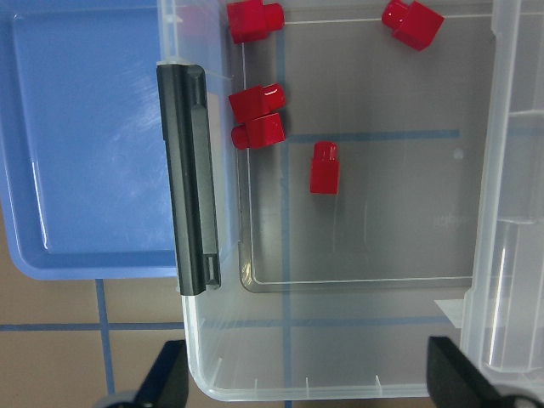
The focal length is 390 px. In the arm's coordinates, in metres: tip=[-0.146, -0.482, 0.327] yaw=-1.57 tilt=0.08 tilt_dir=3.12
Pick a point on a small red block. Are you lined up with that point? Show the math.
Small red block: at (325, 165)
Going straight down, the gripper lands at: (284, 201)
Gap right in the image ≈ 0.045 m
Gap up in the image ≈ 0.048 m
Image right, in the arm's axes = (cos(yaw), sin(yaw)) = (cos(-1.57), sin(-1.57)) = (0.001, -1.000)
Image up, in the arm's axes = (-sin(yaw), cos(yaw)) = (1.000, 0.001)
Move = gap right × image right + gap up × image up = 0.045 × (0.001, -1.000) + 0.048 × (1.000, 0.001) = (0.048, -0.045) m
Target = tip + move = (-0.146, -0.482) + (0.048, -0.045) = (-0.098, -0.527) m
Distance to move = √(0.048² + (-0.045)²) = 0.066 m
Lined up (within 0.02 m)? 0.066 ≥ 0.02, so no
